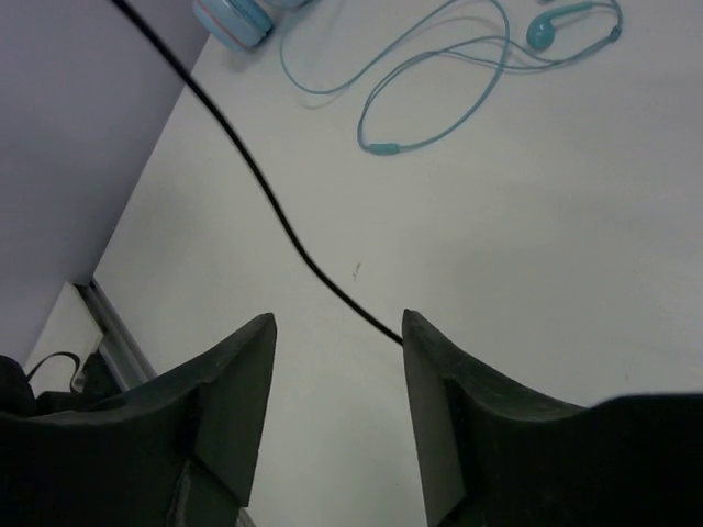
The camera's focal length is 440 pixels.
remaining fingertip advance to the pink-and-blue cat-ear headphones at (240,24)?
38.8 cm or so.
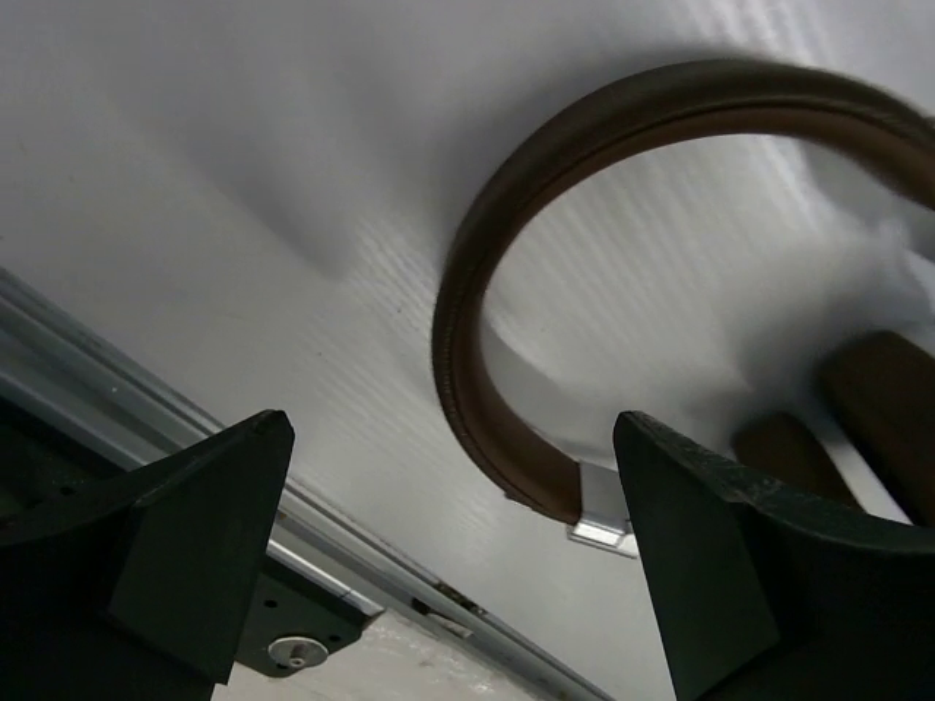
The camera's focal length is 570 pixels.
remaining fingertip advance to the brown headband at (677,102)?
4.3 cm or so.
